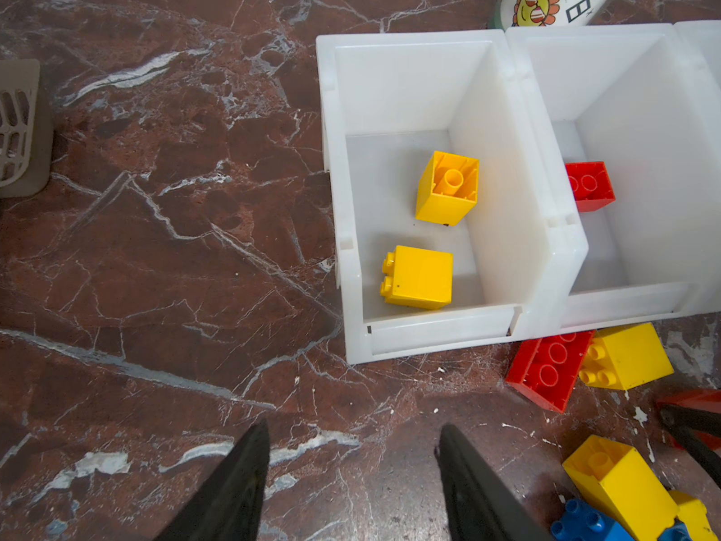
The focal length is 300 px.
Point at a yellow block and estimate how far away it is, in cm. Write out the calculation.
Pixel: (614, 479)
Endpoints: (597, 508), (648, 467)
Size in pixels = sqrt((648 - 597)^2 + (508 - 467)^2) = 65 px
Physical size ≈ 3.9 cm
Distance from the camera = focal length * physical size / size in pixels = 300 * 3.9 / 65 = 18.0 cm
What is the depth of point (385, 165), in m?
0.250
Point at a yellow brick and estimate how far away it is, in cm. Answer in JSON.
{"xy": [693, 510], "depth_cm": 19.2}
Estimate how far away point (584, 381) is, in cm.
21.6
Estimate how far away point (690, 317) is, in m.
0.240
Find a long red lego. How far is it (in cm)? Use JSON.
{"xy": [549, 359], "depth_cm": 20.2}
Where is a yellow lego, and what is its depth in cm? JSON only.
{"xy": [449, 179], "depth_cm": 21.3}
